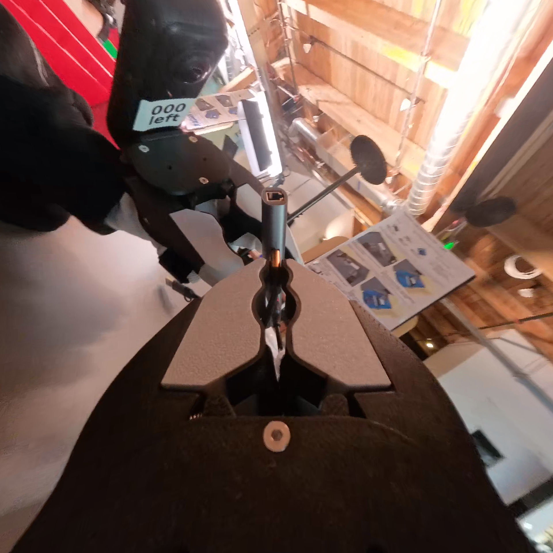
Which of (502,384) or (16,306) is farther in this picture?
(502,384)

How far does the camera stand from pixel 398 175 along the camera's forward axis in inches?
146.11

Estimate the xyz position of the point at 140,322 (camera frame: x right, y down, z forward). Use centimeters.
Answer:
(-13.2, 4.5, 22.7)

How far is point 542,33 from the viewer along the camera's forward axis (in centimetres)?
173.2

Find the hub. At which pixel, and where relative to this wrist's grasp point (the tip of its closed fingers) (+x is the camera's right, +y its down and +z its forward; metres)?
[274, 221], offset (-0.001, -0.024, -0.010)

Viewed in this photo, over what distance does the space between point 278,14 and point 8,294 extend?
5.958 metres

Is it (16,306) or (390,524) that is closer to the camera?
(390,524)

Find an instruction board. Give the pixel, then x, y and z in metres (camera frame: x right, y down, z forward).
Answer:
(389, 269), at (0.325, -0.020, 0.670)

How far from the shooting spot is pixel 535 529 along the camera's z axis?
3.027 metres

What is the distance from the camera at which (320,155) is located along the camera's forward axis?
4.269m

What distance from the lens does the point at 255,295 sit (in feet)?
0.319

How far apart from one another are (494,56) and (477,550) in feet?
7.802

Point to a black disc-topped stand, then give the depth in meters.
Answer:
[368, 164], 1.812 meters

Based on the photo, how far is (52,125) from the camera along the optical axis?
0.504ft

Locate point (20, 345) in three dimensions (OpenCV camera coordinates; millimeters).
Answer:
(-142, 38, 129)

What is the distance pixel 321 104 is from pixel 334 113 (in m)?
0.379

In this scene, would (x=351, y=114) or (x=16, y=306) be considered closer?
(x=16, y=306)

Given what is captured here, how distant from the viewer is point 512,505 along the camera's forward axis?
128.56 inches

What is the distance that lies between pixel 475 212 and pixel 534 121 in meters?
1.116

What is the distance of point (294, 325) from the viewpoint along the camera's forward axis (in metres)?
0.083
